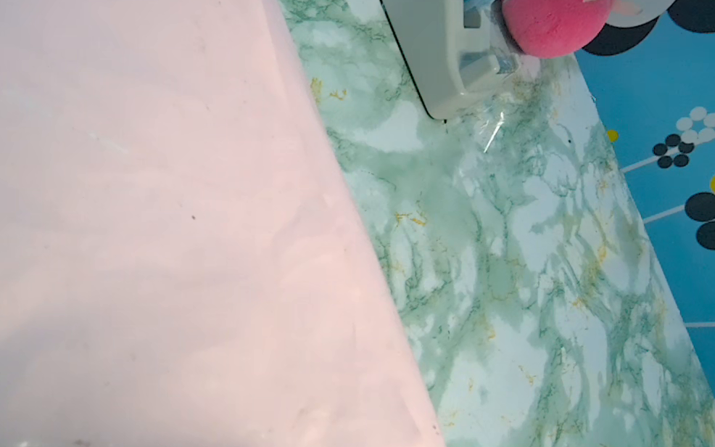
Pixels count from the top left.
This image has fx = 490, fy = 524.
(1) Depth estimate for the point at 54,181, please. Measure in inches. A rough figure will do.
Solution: 4in.
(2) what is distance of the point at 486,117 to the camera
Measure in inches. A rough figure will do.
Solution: 15in.
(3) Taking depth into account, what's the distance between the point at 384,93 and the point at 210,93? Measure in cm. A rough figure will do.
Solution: 19cm.
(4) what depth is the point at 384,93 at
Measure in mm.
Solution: 302mm.
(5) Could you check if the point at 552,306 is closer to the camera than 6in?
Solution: No.
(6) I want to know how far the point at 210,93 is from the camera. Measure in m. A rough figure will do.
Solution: 0.13m.
